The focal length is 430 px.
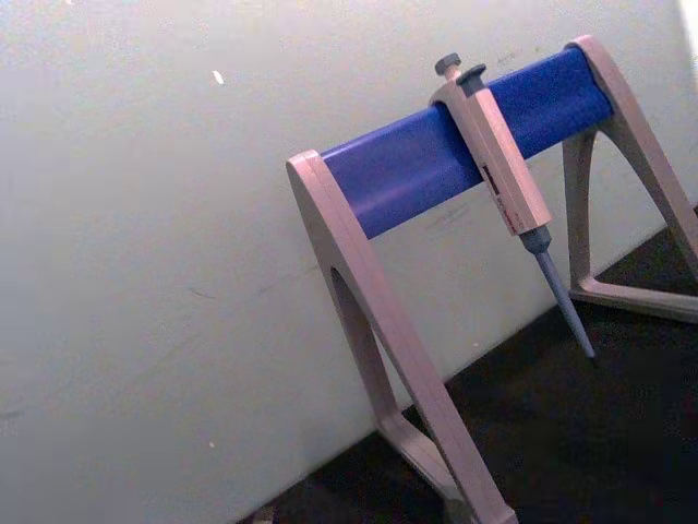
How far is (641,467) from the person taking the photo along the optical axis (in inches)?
8.78

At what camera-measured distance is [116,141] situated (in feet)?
1.069

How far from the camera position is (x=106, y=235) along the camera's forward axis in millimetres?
334

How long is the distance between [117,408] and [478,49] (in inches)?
18.12

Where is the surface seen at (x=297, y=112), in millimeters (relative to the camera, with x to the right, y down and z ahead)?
(-46, -122, 367)

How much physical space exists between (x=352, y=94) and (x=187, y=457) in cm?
35.7

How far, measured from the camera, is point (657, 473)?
8.58 inches

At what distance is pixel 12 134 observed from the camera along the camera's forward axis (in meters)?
0.304

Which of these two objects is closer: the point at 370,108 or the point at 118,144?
the point at 118,144

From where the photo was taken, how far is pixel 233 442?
1.292ft

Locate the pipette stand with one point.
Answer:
(458, 164)

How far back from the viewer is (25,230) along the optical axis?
0.316m

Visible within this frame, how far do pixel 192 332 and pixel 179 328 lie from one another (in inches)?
0.45

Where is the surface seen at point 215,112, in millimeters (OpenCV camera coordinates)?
(-109, -115, 345)

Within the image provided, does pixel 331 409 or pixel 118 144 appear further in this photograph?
pixel 331 409

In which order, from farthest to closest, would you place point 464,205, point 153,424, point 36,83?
1. point 464,205
2. point 153,424
3. point 36,83

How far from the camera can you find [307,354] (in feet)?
1.320

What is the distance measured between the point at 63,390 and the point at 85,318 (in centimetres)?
6.2
